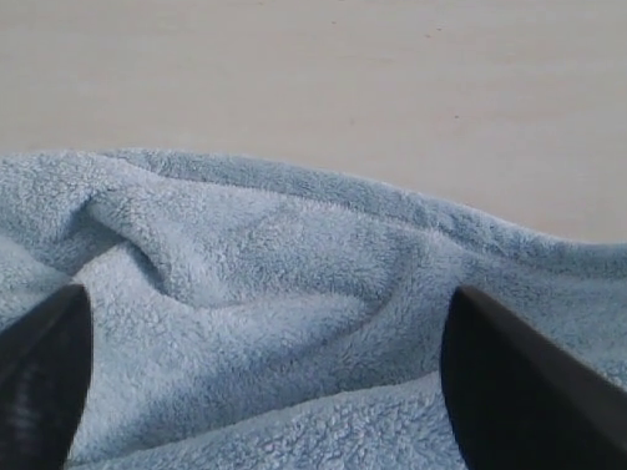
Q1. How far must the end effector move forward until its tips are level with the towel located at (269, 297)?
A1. About 6.5 inches.

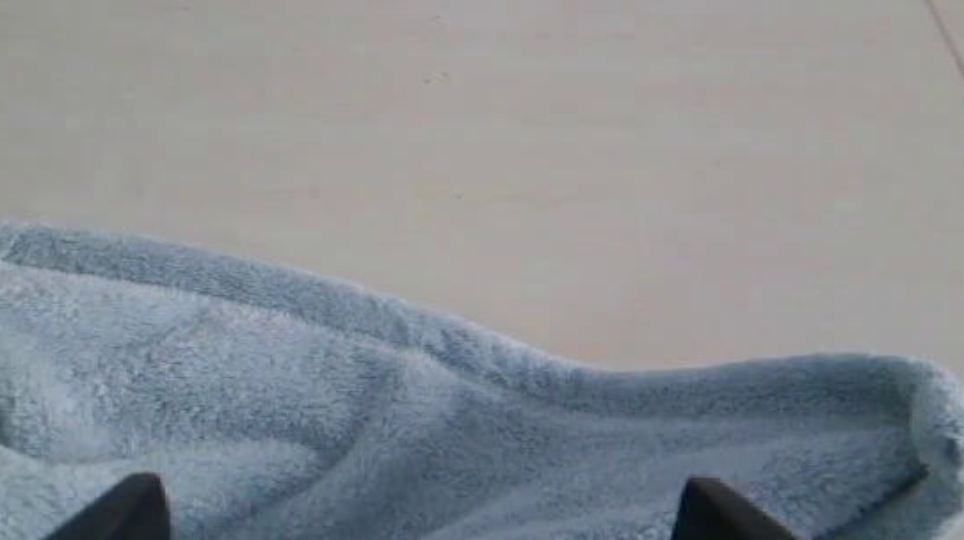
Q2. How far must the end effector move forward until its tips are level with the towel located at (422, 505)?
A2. About 5.6 inches.

